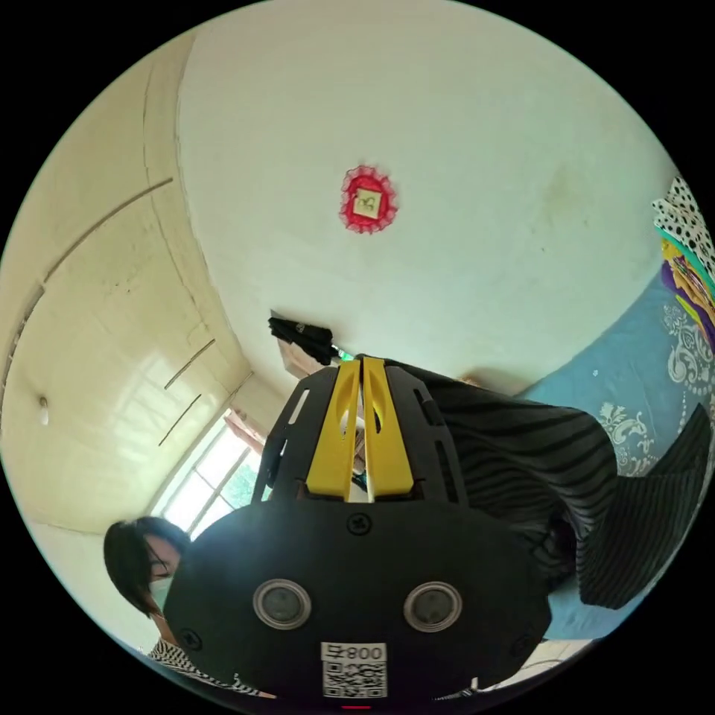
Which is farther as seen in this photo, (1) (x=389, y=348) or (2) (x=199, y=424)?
(2) (x=199, y=424)

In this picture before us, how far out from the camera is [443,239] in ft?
2.024

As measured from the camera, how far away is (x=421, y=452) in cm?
6.8

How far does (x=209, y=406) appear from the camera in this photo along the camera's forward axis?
2838mm

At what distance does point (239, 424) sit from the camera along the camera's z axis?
299.6cm

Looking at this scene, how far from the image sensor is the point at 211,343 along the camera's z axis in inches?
88.32

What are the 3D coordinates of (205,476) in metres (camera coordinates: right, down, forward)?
(-2.879, 2.087, 2.896)

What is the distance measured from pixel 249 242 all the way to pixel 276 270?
26.6 cm

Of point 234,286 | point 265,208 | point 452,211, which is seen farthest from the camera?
point 234,286

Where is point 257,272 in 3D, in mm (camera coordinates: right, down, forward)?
(-721, -628, 1270)

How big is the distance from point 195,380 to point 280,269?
7.430 feet

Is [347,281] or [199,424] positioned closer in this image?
[347,281]

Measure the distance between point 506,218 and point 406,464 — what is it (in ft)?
2.463

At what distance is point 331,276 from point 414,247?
467 millimetres

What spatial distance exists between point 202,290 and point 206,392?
5.402ft

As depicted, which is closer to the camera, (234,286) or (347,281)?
(347,281)

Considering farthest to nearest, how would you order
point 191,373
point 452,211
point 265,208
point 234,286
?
point 191,373
point 234,286
point 265,208
point 452,211

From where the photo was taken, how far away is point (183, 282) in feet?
4.896

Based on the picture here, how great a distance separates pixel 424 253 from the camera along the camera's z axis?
0.694m

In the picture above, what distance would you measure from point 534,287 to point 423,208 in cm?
47.0

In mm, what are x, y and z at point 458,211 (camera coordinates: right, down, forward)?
(310, -484, 519)

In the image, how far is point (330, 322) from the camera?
130.8 centimetres

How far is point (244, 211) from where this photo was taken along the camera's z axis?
0.891 meters
